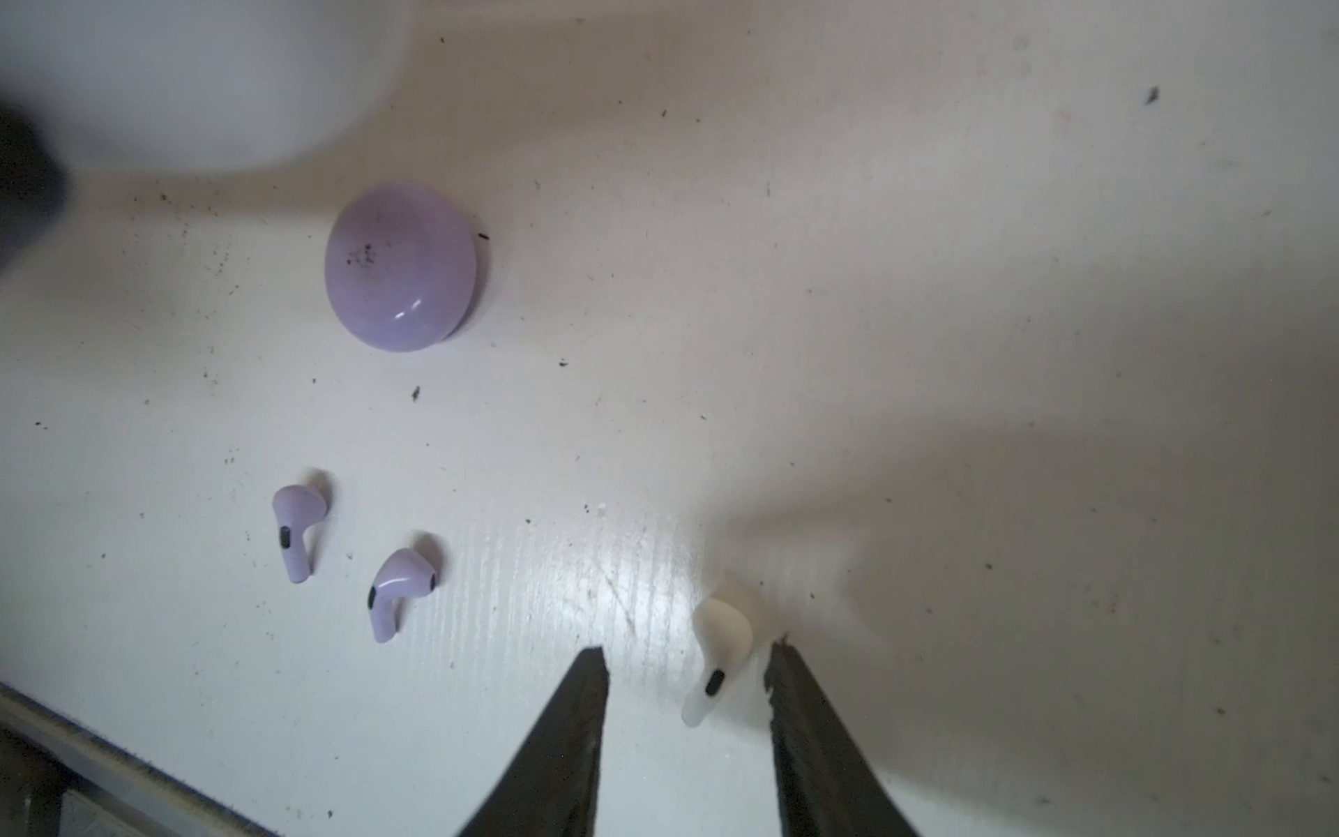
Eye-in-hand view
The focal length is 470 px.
Operator: If the camera rolled a half turn around its lens axis, which side of the image would the round lilac case @ (402, 266) be on, right or left?
Robot: right
Operator: Looking at a transparency of this image from the side where it reads correctly, is the round lilac case @ (402, 266) to the right or left?
Robot: left
